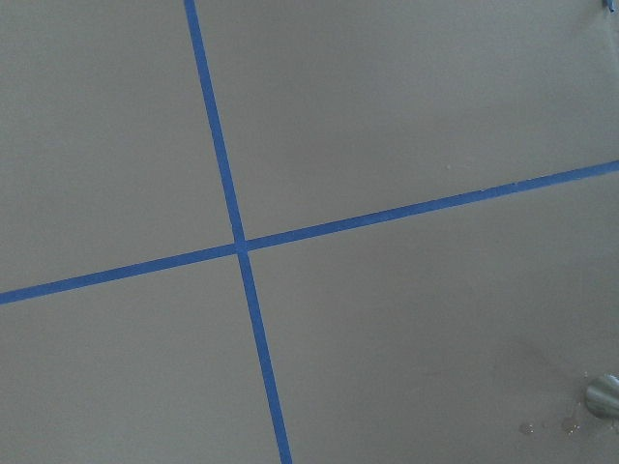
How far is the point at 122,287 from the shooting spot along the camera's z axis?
0.413 m

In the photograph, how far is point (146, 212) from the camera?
0.417m

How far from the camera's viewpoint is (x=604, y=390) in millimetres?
421

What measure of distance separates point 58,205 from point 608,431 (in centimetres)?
55.9

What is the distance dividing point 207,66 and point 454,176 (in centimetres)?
25.6

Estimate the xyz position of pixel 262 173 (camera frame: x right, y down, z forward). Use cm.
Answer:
(-4.5, -5.7, 42.3)

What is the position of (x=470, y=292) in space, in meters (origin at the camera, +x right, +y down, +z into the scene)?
(0.152, 0.055, 0.426)

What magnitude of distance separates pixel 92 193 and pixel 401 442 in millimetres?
368

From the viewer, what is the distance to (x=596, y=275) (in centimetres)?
43.0

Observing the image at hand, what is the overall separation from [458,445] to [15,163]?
1.600 feet

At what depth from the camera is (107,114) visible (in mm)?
419

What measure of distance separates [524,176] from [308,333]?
10.05 inches

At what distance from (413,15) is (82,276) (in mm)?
398

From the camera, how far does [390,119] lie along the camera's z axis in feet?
1.408

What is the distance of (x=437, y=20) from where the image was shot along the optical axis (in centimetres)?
43.5

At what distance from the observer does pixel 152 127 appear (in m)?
0.420

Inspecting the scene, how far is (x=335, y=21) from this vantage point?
0.431m

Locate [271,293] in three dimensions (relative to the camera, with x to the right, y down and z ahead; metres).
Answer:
(-0.036, 0.055, 0.419)
